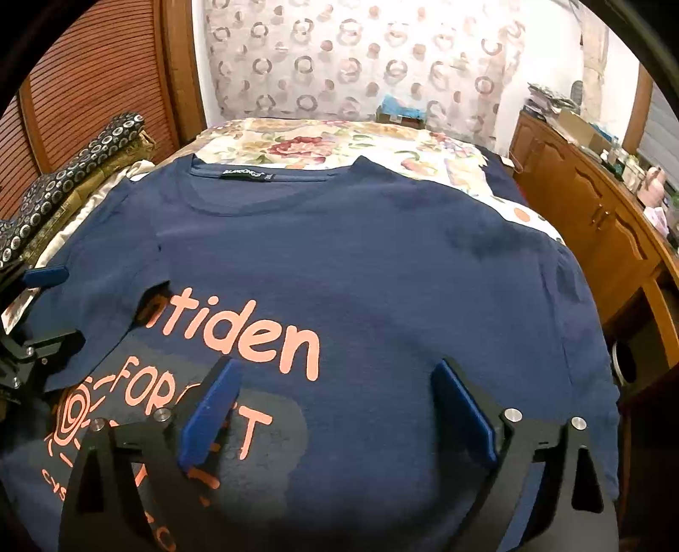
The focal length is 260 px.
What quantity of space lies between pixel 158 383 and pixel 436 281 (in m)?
0.153

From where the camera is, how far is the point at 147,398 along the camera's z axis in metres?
0.089

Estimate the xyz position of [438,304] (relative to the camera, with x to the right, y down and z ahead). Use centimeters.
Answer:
(5.3, 0.7, 13.6)

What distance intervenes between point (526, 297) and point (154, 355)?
213mm

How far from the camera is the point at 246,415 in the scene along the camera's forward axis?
0.097 metres

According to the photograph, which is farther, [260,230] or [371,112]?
[371,112]

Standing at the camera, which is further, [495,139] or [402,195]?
[495,139]

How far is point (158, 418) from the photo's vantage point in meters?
0.061

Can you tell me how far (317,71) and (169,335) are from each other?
1.923 metres

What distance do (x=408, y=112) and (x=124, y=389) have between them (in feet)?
6.026

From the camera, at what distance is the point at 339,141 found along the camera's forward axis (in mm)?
883

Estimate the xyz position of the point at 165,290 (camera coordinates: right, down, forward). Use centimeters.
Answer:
(-10.2, -0.1, 13.4)

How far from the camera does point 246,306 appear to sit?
0.430 ft

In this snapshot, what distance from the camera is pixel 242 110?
158.8 centimetres

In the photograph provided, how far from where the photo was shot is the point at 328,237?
0.165m

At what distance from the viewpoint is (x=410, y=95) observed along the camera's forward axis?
1.382 metres

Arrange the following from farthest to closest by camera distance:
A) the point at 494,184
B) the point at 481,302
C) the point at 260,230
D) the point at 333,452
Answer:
the point at 494,184, the point at 260,230, the point at 481,302, the point at 333,452

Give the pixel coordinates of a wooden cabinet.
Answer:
(593,221)
